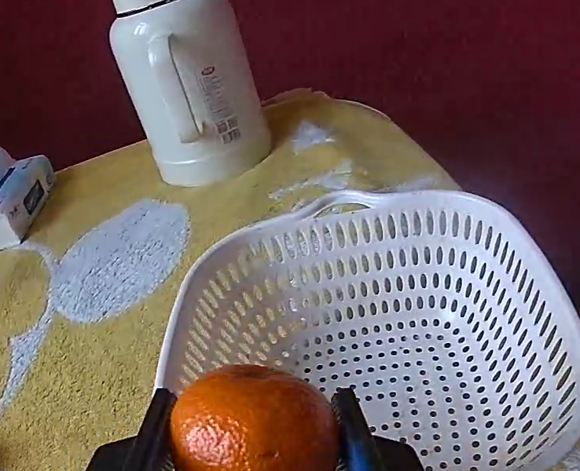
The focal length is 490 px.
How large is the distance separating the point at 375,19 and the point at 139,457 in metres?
0.98

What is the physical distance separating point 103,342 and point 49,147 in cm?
84.6

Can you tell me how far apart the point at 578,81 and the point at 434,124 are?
391 mm

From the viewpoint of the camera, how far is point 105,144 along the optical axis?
1006 millimetres

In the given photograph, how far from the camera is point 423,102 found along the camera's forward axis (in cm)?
96.6

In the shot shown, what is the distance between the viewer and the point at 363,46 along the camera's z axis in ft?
3.04

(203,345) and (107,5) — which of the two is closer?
(203,345)

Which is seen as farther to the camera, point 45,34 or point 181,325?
point 45,34

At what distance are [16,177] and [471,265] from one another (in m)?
0.49

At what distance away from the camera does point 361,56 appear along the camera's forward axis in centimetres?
93.5

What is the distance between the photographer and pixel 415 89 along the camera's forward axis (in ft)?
3.14

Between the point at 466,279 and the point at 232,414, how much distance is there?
0.18m

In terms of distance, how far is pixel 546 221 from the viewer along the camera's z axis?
105.4 cm

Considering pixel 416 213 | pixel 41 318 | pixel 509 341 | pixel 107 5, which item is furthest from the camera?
pixel 107 5

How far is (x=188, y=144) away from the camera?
0.45m

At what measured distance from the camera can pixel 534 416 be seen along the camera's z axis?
6.79 inches

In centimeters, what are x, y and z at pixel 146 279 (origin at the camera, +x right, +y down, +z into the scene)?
(-11.1, 3.3, 36.1)

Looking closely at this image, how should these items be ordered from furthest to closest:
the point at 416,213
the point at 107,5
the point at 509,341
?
the point at 107,5
the point at 416,213
the point at 509,341

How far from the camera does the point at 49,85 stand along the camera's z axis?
0.93 metres

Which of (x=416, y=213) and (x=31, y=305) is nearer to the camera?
(x=416, y=213)

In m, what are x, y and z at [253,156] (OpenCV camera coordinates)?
(-0.035, -0.078, 0.474)

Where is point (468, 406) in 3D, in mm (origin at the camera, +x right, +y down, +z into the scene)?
(90, 82, 217)

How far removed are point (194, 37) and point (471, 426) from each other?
367 millimetres
